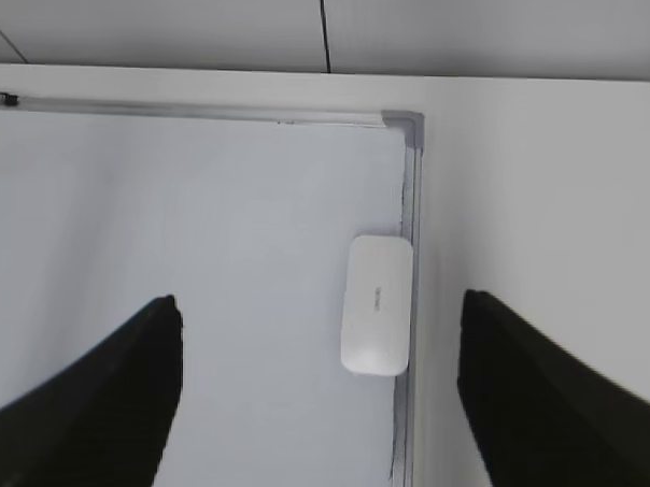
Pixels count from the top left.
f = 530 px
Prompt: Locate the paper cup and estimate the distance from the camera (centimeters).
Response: not found

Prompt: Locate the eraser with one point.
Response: <377, 304>

